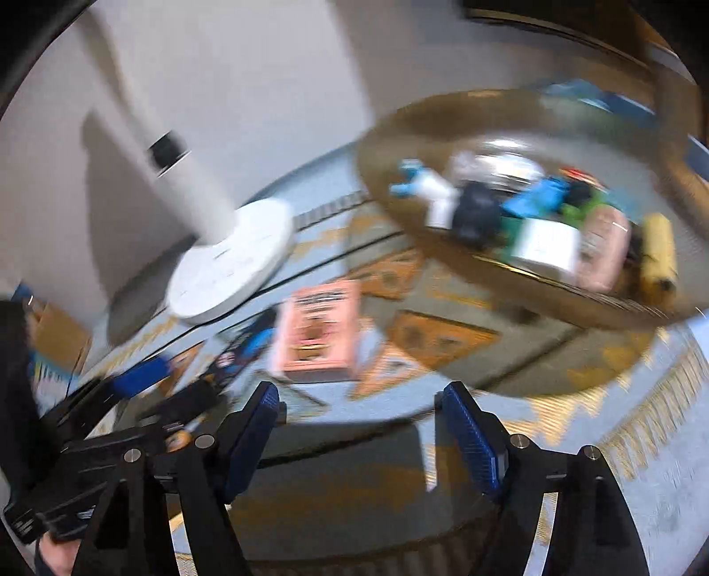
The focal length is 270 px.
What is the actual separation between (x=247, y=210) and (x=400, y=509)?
296 millimetres

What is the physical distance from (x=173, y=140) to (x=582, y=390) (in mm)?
353

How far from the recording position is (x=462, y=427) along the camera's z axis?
0.280 feet

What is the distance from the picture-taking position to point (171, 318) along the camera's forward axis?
238 millimetres

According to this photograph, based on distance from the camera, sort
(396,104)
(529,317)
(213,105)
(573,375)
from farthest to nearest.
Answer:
1. (396,104)
2. (213,105)
3. (529,317)
4. (573,375)

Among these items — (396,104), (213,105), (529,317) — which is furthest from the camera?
(396,104)

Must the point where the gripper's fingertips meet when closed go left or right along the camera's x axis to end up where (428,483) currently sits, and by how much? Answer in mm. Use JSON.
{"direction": "right", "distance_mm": 31}

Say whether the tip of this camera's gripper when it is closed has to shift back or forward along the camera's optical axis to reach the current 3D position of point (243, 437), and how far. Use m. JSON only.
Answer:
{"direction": "back", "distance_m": 0.052}

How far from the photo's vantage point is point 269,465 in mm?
128

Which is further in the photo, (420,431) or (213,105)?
(213,105)

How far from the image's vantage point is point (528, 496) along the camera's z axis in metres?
0.04

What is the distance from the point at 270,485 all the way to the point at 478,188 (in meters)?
0.20

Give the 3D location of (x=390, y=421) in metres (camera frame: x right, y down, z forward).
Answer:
(0.016, 0.052, 0.125)

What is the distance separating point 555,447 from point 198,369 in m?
0.24

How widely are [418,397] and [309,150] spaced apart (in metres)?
0.29

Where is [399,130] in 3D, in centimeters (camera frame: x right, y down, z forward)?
(3.1, -13.9, 17.1)

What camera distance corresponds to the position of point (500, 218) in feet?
0.44

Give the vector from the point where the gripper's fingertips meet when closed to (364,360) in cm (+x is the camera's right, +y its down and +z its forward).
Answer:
(0.3, -1.1, 2.0)

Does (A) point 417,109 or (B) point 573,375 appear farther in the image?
(A) point 417,109

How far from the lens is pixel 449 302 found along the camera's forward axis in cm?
15.2

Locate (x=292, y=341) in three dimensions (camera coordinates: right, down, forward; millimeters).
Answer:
(-37, 15, 150)

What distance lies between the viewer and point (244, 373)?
169mm

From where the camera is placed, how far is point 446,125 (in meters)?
0.18

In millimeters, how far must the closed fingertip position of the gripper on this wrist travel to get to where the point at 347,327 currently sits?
35

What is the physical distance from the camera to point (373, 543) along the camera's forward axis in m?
0.09

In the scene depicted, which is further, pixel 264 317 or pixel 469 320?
pixel 264 317

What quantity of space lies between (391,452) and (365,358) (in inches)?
2.11
